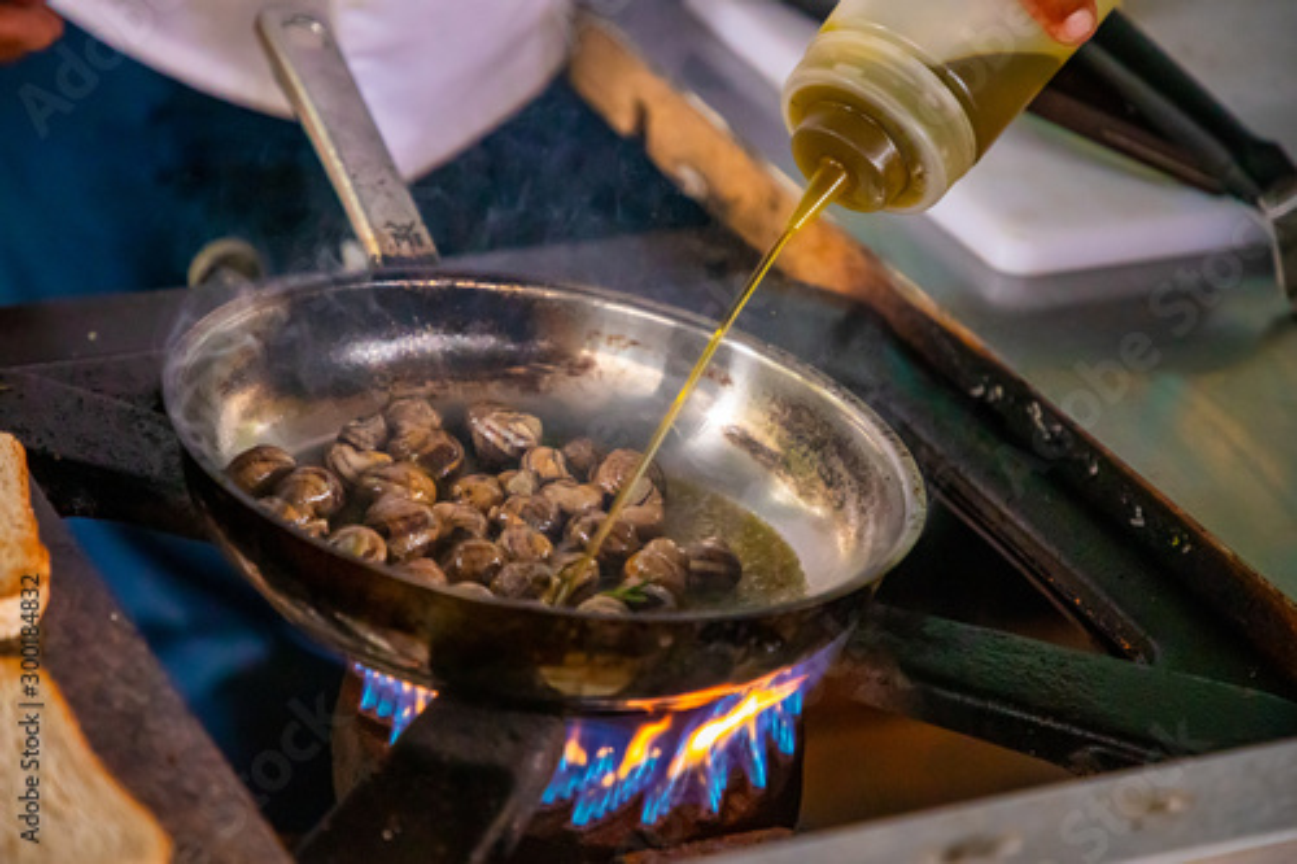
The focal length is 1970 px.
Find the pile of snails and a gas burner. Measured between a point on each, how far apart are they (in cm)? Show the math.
Pile of snails: at (491, 512), depth ≈ 65.9 cm
Gas burner: at (660, 756), depth ≈ 59.9 cm
Difference across the image ≈ 9.1 cm
Depth difference = 65.9 − 59.9 = 6.0 cm
Straight-line distance = √(difference across the image² + depth difference²) = √(9.1² + 6.0²) = 10.9 cm
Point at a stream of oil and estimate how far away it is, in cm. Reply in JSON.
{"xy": [797, 221], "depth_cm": 65.1}
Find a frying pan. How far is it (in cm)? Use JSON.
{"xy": [543, 374], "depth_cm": 73.4}
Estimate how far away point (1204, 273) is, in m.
0.897
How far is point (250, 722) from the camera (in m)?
0.747
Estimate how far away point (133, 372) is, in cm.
69.3
